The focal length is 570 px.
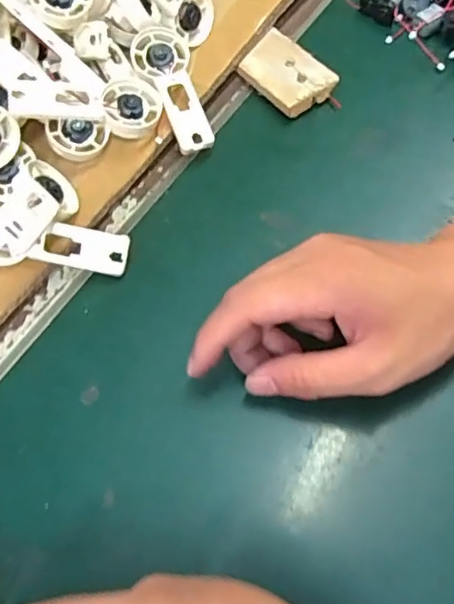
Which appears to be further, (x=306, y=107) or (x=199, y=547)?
(x=306, y=107)

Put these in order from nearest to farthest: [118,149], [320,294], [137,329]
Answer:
[320,294] < [137,329] < [118,149]

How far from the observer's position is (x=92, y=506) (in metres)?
0.290

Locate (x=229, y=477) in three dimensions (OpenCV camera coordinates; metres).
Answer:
(0.002, 0.087, 0.291)

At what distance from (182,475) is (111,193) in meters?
0.188

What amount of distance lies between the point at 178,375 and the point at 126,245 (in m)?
0.086

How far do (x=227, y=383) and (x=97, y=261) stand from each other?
4.21 inches

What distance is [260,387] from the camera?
0.292 metres

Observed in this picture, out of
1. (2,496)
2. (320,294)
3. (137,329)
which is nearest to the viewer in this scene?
(320,294)

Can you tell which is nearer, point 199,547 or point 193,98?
point 199,547

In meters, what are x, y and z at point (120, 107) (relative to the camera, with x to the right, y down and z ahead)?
(-0.069, -0.128, 0.366)

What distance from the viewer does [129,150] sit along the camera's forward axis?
1.251 ft

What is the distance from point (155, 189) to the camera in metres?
0.384

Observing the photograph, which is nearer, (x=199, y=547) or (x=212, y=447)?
(x=199, y=547)

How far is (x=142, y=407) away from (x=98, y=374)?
0.109 ft

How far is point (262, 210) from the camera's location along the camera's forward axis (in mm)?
367

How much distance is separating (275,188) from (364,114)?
0.095 metres

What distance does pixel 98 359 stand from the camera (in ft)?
1.080

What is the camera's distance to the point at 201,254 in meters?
0.352

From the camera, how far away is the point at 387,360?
0.268m

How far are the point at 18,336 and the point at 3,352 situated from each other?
12 mm

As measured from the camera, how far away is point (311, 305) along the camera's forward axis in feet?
0.864

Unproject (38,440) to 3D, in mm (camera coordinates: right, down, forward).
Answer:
(-100, 73, 313)
